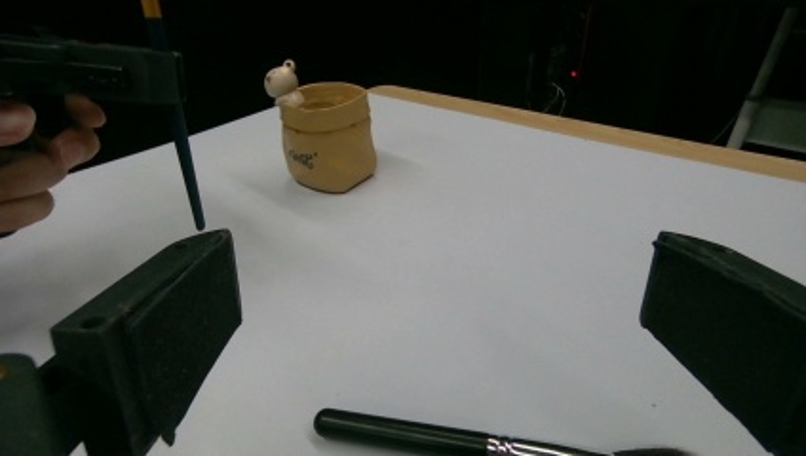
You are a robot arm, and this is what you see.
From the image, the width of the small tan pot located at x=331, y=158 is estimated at 7.6 centimetres.
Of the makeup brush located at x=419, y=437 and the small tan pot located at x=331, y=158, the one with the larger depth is the small tan pot.
